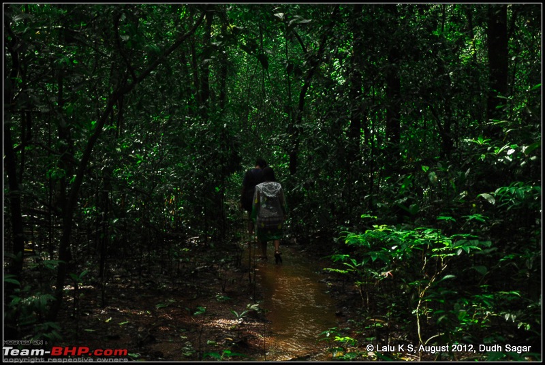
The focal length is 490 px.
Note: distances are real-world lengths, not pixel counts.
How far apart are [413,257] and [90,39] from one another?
14.4ft

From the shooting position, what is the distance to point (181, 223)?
10.1 m

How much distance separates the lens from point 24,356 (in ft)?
13.5

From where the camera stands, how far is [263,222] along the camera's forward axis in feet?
29.6

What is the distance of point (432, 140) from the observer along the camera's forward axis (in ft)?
32.3

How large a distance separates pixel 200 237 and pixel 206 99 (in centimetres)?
451

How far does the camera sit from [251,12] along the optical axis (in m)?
5.77

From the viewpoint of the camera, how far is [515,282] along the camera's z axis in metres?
5.76

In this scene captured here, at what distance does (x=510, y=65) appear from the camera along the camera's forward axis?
11633mm

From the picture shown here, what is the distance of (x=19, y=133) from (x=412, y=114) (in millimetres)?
6105

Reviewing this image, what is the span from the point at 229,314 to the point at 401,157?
4061 millimetres

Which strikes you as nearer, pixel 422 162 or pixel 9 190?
pixel 9 190

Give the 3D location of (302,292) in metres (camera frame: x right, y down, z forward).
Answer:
(0.43, 1.59, 7.13)

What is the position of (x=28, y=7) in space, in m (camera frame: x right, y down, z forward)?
(-2.93, -2.10, 5.93)

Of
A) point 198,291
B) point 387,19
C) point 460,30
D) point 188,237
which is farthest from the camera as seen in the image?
point 460,30

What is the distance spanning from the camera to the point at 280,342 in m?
5.19

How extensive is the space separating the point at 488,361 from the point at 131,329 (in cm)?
350

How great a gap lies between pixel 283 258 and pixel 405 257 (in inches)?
173

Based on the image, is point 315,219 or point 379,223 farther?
point 315,219

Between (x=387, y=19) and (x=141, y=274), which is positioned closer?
(x=141, y=274)

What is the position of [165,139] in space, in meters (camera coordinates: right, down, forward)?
(-1.88, -0.76, 8.65)

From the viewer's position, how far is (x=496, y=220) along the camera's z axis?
5.91 meters

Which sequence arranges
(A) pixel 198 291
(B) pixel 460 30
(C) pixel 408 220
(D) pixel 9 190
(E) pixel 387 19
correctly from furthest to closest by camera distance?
(B) pixel 460 30 > (E) pixel 387 19 > (A) pixel 198 291 > (C) pixel 408 220 > (D) pixel 9 190
